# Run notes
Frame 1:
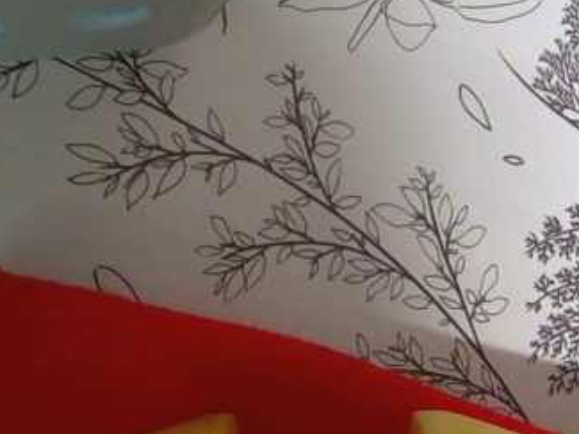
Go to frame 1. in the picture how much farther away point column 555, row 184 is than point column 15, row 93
From the viewpoint, point column 555, row 184 is farther than point column 15, row 93 by approximately 0.027 metres.
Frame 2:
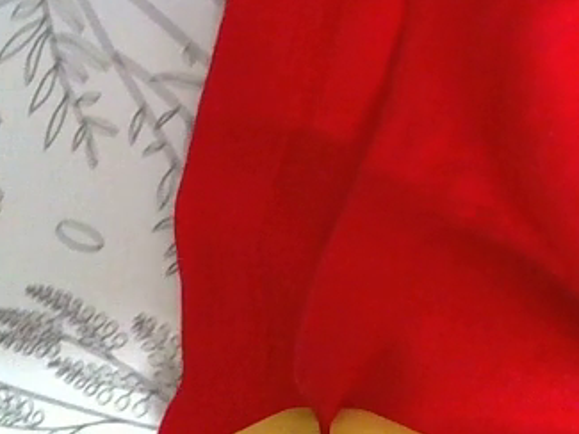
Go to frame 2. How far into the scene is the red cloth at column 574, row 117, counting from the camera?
Relative to the camera, the red cloth at column 574, row 117 sits at a depth of 0.116 metres.
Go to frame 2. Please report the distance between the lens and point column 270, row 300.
Point column 270, row 300 has a depth from the camera of 0.119 metres.
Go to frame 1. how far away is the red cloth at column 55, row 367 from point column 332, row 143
The distance separating point column 332, row 143 and the red cloth at column 55, row 367 is roughly 0.049 metres.
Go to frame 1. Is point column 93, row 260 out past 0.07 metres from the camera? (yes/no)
Yes.
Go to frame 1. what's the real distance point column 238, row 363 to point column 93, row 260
The estimated distance from point column 93, row 260 to point column 238, row 363 is 0.024 metres.
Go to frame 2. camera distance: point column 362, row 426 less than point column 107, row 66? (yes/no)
Yes.
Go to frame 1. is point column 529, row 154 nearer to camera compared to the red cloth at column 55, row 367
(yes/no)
No.
